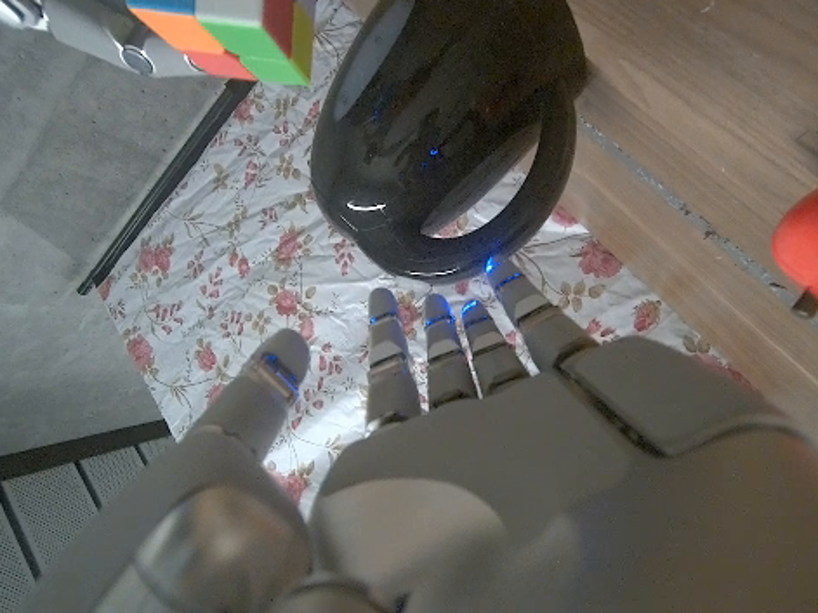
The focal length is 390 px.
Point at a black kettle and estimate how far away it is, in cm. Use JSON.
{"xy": [457, 84], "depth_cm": 25.6}
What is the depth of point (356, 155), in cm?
27.8
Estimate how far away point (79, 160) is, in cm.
79.5
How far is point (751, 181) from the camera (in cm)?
23.3
